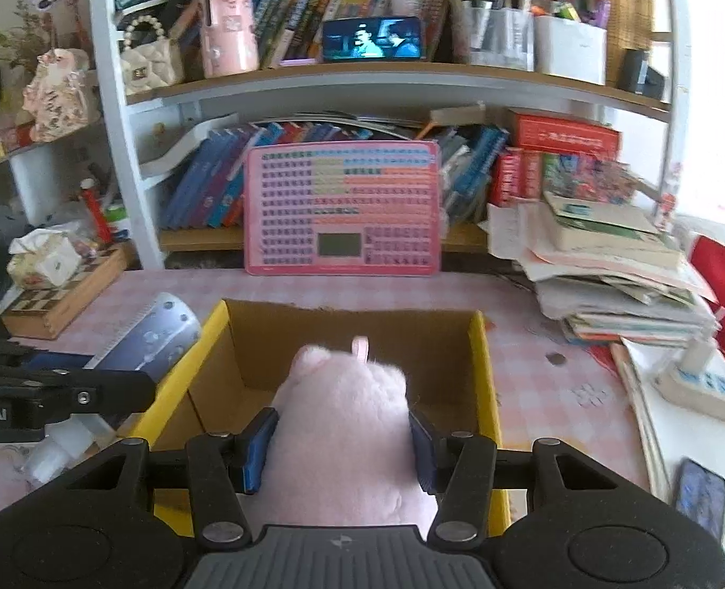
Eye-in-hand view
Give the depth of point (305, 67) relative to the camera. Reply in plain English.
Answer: Roughly 52.9 centimeters from the viewpoint.
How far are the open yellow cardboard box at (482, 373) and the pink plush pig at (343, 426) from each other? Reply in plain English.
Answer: About 19.5 centimeters.
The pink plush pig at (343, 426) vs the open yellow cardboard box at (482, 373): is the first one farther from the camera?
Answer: No
